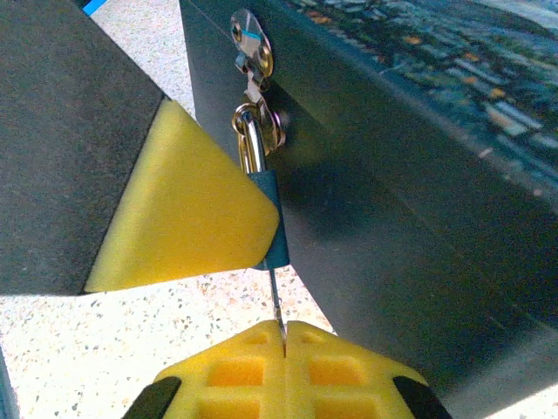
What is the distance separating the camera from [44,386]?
0.201 meters

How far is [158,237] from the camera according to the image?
0.060 m

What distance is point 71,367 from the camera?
201 millimetres

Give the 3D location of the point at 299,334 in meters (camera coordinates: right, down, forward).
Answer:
(0.005, 0.029, 0.082)

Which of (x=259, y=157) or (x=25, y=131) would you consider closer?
(x=25, y=131)

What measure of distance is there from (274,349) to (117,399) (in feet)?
0.501

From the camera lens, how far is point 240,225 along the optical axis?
74 millimetres

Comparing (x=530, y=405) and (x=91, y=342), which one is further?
(x=91, y=342)

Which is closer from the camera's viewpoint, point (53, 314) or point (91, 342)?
point (91, 342)

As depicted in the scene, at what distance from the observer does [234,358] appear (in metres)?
0.072

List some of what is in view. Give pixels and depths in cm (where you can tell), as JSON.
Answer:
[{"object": "hasp", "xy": [250, 49]}, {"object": "padlock", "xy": [281, 248], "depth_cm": 8.6}, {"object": "key", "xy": [275, 300]}]

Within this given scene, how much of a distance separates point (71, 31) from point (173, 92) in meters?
0.270

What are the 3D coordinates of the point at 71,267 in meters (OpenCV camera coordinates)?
(-0.034, 0.009, 0.056)

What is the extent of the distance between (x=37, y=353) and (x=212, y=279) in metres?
0.130

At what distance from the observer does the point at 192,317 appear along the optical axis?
0.187 m

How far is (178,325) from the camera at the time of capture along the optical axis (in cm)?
18.8

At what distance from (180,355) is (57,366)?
8.9 centimetres

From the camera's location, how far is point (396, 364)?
0.223 ft
